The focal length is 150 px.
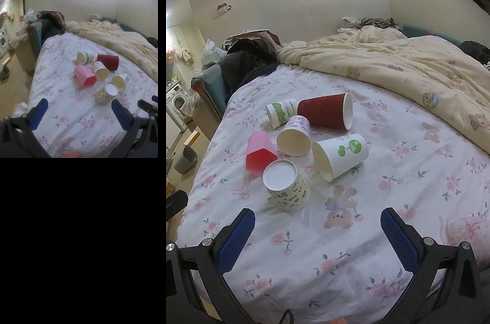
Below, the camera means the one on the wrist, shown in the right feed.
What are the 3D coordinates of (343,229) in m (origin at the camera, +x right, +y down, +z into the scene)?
(0.024, 0.100, 0.211)

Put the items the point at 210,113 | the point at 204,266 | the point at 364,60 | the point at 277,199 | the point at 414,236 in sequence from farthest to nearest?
1. the point at 210,113
2. the point at 364,60
3. the point at 277,199
4. the point at 414,236
5. the point at 204,266

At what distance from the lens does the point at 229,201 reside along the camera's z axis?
26.1 cm

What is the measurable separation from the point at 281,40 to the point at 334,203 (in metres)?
1.549

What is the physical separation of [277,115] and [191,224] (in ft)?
1.099

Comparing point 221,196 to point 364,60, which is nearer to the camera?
point 221,196

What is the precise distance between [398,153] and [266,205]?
0.893 feet

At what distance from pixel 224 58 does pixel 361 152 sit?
87.5 cm

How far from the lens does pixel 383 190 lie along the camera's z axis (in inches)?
9.69

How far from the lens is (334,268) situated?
16.4 centimetres

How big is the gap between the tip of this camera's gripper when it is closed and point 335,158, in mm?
112

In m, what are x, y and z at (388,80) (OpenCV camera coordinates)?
(0.188, -0.246, 0.394)

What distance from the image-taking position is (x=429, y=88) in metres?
0.320

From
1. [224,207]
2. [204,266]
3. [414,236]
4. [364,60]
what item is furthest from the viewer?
[364,60]

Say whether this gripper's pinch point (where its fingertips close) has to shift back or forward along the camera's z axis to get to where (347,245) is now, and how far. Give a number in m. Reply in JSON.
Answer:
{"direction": "forward", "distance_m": 0.060}

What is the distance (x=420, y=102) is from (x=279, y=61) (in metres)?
0.947

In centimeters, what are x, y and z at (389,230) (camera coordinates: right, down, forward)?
(4.3, 4.7, 9.3)

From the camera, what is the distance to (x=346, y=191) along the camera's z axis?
255 mm

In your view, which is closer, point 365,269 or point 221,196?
point 365,269

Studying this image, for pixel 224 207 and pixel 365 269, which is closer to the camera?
pixel 365 269

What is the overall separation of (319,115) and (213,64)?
955mm

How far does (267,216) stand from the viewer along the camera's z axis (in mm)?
241

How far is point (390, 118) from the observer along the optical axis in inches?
13.64

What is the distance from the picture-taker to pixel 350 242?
19.2 centimetres

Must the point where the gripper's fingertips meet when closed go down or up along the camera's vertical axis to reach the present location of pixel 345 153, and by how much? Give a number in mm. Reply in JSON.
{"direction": "up", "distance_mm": 53}

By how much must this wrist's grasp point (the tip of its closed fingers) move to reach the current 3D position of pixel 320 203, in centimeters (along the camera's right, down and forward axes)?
(-0.5, 2.8, 11.9)

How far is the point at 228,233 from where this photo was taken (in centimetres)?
6.8
